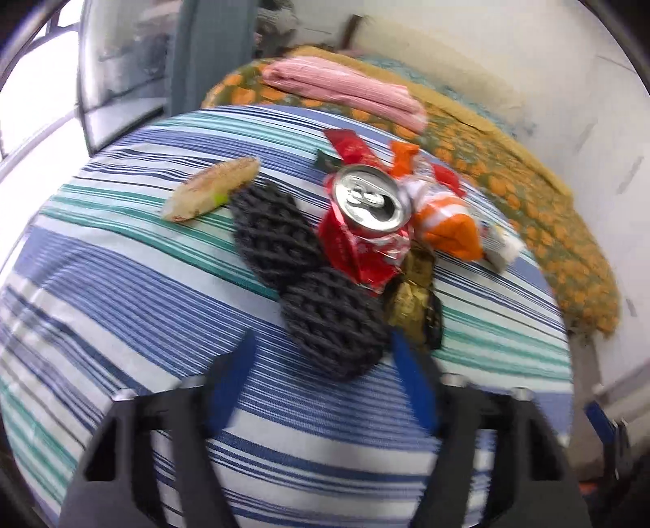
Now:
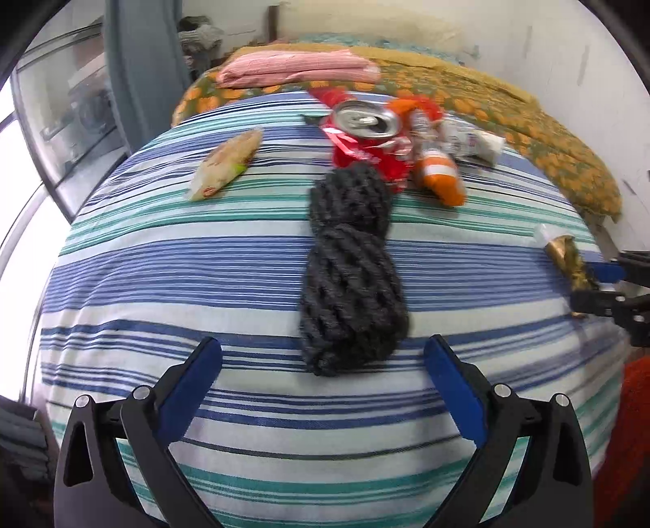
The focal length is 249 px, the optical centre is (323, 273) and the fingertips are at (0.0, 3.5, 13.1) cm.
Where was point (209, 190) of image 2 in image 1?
[179, 218]
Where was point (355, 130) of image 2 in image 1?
[352, 208]
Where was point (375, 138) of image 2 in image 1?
[369, 229]
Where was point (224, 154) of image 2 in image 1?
[210, 180]
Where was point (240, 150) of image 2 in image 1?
[230, 178]
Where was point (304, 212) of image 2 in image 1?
[257, 282]
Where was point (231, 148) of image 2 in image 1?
[220, 174]
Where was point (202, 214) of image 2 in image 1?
[165, 241]
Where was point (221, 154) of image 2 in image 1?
[206, 179]
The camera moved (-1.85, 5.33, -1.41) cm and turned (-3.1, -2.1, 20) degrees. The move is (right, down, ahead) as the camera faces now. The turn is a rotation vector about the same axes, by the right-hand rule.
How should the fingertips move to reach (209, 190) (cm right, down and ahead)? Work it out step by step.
Match in image 1: (179, 218)
Lens distortion: too large to triangulate
Depth by eye ≈ 17.3 cm
Right of the camera ≈ -8.9 cm
Down from the camera ≈ -6.5 cm
From the fingertips = (right, down, depth) − fingertips = (-8.9, -6.5, 17.3) − (0.0, 3.5, 13.1) = (-8.9, -10.0, 4.2) cm
Would the fingertips close on that exact spot? no
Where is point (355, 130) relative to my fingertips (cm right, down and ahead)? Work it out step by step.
Match in image 1: (352, 208)
Lens distortion: too large to triangulate
Depth by eye ≈ 15.8 cm
Right of the camera ≈ 2.3 cm
Down from the camera ≈ -10.3 cm
From the fingertips = (right, down, depth) − fingertips = (2.3, -10.3, 15.8) − (0.0, 3.5, 13.1) = (2.3, -13.8, 2.7) cm
Would the fingertips close on that exact spot? no
